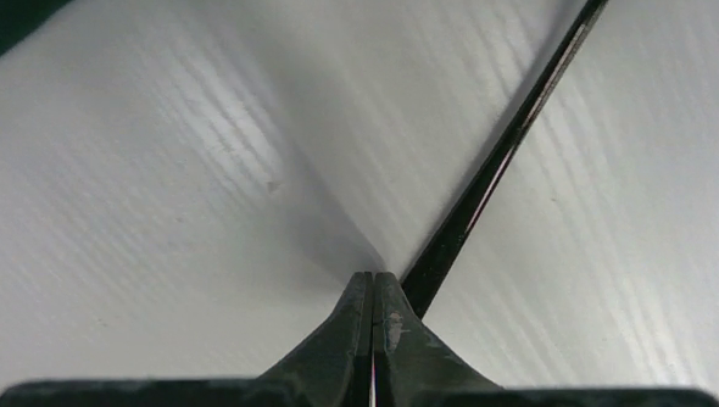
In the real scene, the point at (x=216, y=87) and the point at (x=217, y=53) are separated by 0.3 inches, point to point.
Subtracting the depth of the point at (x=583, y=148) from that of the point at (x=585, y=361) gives 1.1 inches.
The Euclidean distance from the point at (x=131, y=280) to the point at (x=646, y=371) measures 6.4 inches.
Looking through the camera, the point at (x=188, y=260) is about 5.8 inches away.
